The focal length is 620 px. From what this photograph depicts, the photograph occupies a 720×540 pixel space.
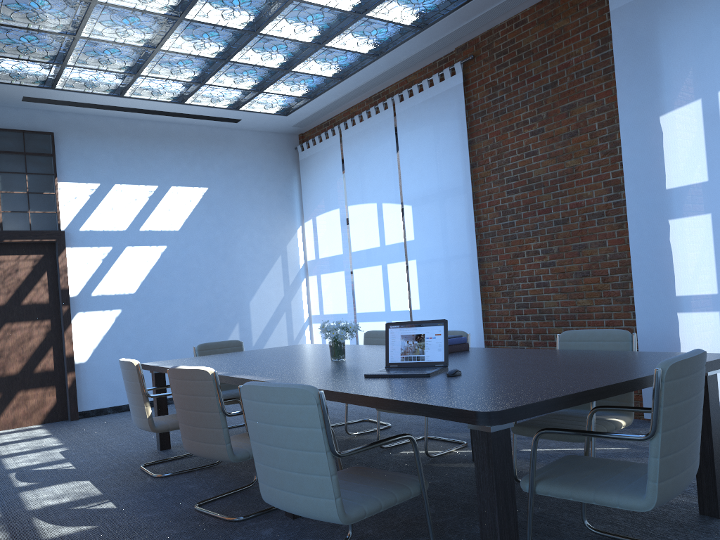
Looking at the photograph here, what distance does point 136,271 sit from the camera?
8560 mm

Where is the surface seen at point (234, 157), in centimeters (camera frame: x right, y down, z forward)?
(-191, -208, 946)

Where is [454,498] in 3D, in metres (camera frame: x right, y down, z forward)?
(0.57, 1.23, 3.75)

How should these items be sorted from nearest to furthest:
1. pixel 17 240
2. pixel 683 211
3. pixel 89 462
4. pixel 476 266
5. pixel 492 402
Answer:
pixel 492 402, pixel 683 211, pixel 89 462, pixel 476 266, pixel 17 240

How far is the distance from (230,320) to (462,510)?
20.8 ft

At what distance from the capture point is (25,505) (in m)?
4.32

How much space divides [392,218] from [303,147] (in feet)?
9.04

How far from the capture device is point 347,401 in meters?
2.89

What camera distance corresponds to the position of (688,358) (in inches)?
93.8

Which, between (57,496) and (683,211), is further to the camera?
(683,211)

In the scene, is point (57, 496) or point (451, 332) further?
point (451, 332)

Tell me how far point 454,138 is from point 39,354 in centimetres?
578

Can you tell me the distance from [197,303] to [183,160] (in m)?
2.08

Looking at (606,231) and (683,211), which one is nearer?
(683,211)

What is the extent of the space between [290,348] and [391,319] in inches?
87.4

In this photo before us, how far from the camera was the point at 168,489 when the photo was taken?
445 centimetres

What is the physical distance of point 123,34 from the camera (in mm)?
6087

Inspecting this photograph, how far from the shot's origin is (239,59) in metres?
6.92

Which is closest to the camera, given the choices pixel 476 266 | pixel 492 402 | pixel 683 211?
pixel 492 402

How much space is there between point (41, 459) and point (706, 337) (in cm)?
587

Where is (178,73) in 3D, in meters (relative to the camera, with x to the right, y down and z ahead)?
(-2.10, -2.55, 7.19)

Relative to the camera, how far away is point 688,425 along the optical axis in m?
2.45

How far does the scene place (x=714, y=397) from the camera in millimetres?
3155
